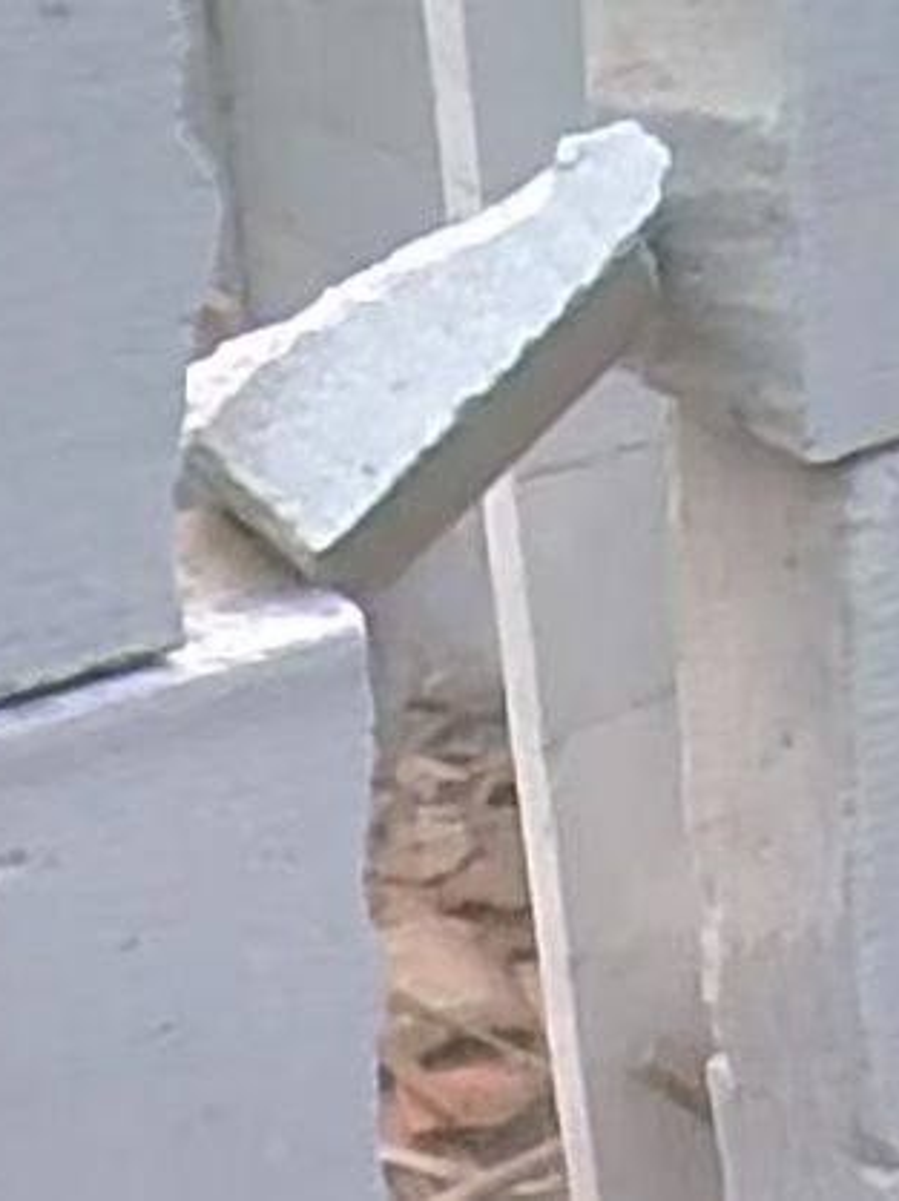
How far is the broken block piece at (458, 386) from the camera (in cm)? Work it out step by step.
Edge pixels: (183, 454), (672, 160)
Physical size ≈ 11.5 cm
Size in the image = √((672 - 183)² + (454 - 160)²) = 571 px
Focal length ≈ 2290 px
Depth = focal length · physical size / size in the image = 2290 · 11.5 / 571 = 46.1 cm
